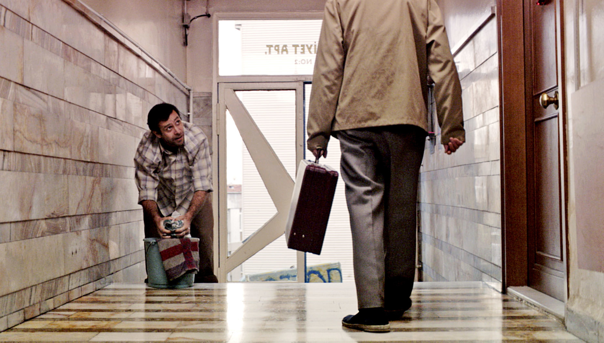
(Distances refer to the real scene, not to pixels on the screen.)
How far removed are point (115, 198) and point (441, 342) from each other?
2.15 meters

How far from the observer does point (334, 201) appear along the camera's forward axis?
558 cm

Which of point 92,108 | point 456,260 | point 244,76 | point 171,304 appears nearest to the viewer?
point 171,304

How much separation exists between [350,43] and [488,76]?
1.18 meters

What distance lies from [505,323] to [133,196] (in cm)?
244

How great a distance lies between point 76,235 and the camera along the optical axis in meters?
2.61

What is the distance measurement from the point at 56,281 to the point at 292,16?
379 centimetres

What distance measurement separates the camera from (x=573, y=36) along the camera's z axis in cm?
180

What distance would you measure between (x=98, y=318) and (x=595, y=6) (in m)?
2.06

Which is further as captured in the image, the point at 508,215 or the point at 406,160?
the point at 508,215

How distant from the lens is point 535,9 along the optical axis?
255 cm

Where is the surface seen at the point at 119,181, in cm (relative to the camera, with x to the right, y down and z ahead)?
(-109, 6, 323)

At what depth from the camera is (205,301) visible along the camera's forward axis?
2443 millimetres

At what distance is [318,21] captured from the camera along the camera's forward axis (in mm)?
5473

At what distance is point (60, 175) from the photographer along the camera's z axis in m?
2.46

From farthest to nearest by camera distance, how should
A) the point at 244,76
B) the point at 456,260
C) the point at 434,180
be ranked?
the point at 244,76 > the point at 434,180 > the point at 456,260

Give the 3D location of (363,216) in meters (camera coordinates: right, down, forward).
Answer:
(0.22, 0.16, 1.89)

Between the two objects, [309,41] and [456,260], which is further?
[309,41]

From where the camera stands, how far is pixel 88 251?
9.00ft

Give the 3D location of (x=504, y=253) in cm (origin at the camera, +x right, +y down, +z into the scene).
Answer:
(96, 39, 255)

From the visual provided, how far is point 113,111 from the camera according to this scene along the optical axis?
3.14m

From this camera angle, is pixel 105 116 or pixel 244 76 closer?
pixel 105 116

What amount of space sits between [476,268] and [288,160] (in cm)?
269
